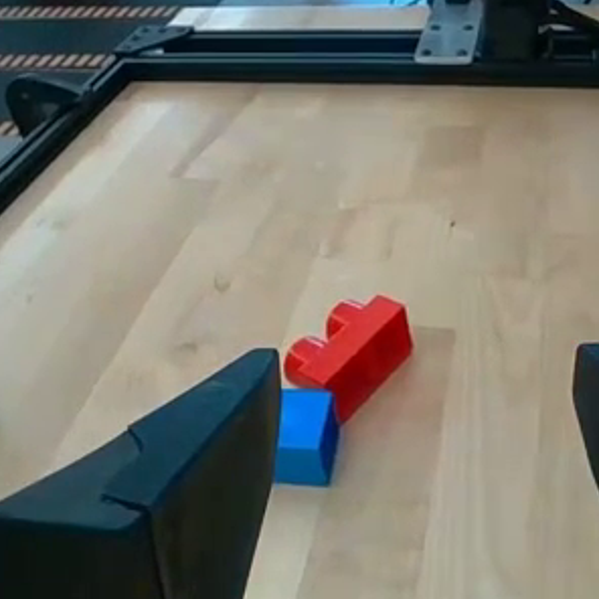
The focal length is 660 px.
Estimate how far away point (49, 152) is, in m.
0.542
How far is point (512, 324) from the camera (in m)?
0.365
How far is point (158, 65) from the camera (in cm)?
63.0
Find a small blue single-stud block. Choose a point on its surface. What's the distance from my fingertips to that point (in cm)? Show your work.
Where the fingertips would meet: at (426, 388), depth ≈ 11.0 cm
Small blue single-stud block: at (308, 417), depth ≈ 29.2 cm
Ahead = object depth - fingertip depth = 29.2 - 11.0 = 18.2 cm
Right of the fingertips ≈ -3.5 cm
Down from the fingertips ≈ 4.5 cm
Straight-line distance = √(ahead² + right² + down²) = √(18.2² + (-3.5)² + 4.5²) = 19.1 cm
